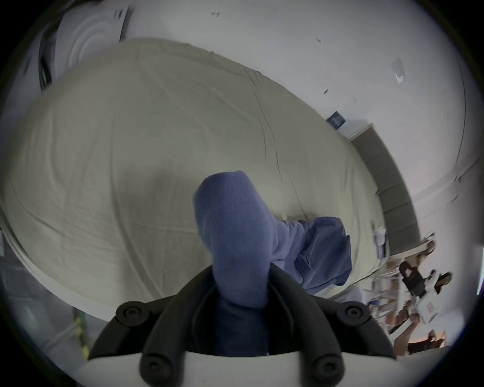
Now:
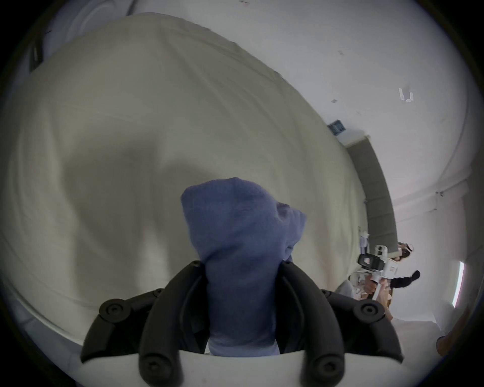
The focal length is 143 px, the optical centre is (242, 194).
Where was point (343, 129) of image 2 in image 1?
[344, 121]
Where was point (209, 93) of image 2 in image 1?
[157, 92]
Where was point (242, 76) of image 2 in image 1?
[202, 76]
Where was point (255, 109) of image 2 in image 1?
[203, 96]
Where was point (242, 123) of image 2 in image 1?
[180, 106]
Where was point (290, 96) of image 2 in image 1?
[267, 89]
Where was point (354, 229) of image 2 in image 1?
[361, 223]
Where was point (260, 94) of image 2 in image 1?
[217, 87]
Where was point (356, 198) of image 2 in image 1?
[365, 190]
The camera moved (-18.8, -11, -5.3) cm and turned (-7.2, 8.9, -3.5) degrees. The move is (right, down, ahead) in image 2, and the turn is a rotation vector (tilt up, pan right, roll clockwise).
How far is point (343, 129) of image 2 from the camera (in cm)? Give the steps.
Same point in image 1: (344, 121)
Lens distortion: too large to triangulate
Depth ≈ 115.9 cm
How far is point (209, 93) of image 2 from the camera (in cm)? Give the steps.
Same point in image 1: (157, 92)
Lens distortion: too large to triangulate
Depth ≈ 26.8 cm
